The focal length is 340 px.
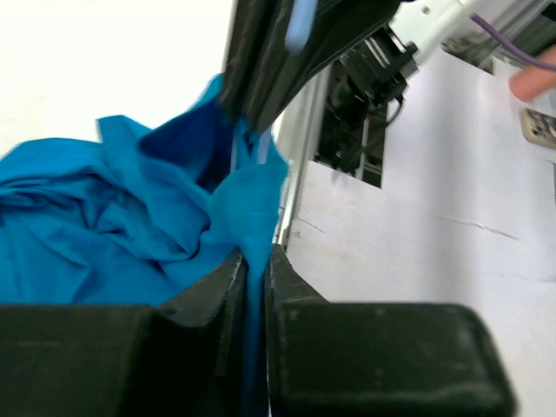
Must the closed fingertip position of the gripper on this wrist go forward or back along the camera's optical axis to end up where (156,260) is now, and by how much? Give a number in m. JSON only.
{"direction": "forward", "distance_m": 0.169}

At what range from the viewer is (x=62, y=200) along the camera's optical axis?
1.085 feet

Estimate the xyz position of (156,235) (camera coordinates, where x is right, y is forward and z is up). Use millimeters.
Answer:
(-108, 321, -23)

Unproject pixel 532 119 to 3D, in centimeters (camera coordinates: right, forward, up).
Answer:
(51.9, 67.2, 18.4)

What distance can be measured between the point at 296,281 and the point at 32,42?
0.487 meters

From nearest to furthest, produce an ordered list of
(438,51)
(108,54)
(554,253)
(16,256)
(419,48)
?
(16,256)
(419,48)
(108,54)
(554,253)
(438,51)

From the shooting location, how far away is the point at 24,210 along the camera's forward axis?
322mm

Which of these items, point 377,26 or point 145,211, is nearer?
point 377,26

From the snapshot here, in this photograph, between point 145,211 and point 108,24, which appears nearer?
point 145,211

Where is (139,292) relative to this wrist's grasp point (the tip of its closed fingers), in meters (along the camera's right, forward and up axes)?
(-0.121, 0.175, -0.060)

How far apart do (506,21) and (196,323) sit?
2.568 feet

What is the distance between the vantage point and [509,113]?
66.8 centimetres

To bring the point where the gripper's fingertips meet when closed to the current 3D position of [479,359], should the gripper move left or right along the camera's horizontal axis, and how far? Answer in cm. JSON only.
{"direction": "right", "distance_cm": 2.5}

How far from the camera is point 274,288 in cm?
9.4

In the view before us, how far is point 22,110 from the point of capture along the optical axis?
0.381 m

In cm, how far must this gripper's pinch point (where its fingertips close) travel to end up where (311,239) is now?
29.4

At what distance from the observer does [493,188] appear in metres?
0.584

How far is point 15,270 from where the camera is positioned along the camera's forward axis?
0.303 m

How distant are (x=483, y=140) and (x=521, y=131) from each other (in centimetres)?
11.5

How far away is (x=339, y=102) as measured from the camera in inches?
19.07

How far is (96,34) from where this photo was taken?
0.441 m

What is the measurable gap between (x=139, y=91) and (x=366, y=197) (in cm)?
33.8

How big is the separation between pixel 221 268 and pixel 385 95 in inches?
14.88

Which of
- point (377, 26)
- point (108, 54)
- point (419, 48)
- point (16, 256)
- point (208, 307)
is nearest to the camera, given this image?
point (208, 307)

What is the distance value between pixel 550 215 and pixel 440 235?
264 millimetres

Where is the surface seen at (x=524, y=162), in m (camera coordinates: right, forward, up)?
(0.475, 0.634, 0.094)
